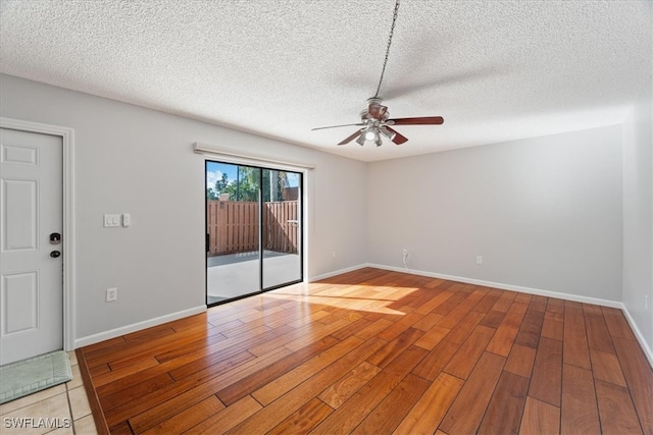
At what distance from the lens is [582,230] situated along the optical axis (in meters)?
3.69

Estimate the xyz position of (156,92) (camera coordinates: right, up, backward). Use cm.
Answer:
(-157, 116, -255)

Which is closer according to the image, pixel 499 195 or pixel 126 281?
pixel 126 281

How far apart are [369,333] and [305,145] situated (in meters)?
3.04

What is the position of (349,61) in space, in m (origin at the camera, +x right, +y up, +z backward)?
(0.17, 1.17, -2.06)

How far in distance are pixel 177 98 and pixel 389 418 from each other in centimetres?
318

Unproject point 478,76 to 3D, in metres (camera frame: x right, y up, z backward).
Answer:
(1.26, 1.17, -2.29)

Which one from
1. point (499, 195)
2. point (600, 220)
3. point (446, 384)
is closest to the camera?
point (446, 384)

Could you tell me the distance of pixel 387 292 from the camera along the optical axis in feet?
13.5

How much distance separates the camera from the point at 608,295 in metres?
3.53

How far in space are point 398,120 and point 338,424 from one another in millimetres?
2326

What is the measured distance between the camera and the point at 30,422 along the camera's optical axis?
166 cm

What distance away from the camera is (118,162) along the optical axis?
108 inches

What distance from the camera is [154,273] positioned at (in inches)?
118

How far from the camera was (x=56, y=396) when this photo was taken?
1.88 meters

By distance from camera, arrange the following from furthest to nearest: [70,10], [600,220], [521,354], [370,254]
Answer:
[370,254] → [600,220] → [521,354] → [70,10]

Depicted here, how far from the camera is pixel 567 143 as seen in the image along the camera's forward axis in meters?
3.77

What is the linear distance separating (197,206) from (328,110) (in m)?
1.92

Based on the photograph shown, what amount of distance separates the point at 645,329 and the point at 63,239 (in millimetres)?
5257

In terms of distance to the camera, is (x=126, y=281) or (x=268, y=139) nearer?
(x=126, y=281)

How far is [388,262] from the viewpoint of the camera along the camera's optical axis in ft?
18.7

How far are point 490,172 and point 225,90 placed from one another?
4051mm
